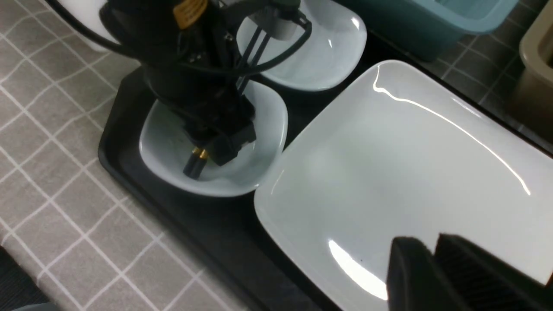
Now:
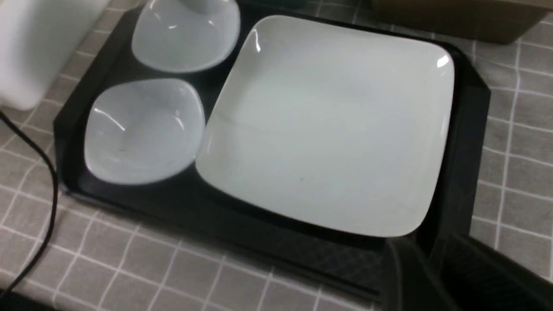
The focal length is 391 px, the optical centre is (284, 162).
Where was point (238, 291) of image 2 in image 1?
out of view
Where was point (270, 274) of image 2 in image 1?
out of view
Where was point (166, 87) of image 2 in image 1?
[256, 92]
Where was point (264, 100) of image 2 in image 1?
[353, 150]
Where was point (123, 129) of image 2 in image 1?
hidden
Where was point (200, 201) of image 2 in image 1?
[241, 235]
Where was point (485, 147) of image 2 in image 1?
out of view
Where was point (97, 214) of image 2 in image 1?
[125, 200]
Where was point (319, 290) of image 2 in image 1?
out of view
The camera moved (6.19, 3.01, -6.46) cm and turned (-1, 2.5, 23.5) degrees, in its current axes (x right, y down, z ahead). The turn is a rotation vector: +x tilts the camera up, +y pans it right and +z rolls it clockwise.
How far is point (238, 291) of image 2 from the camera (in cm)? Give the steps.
Same point in image 1: out of view, so can't triangulate
Depth ~ 36.5 cm
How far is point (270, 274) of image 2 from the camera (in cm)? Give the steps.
Same point in image 1: out of view, so can't triangulate
Depth ~ 36.9 cm
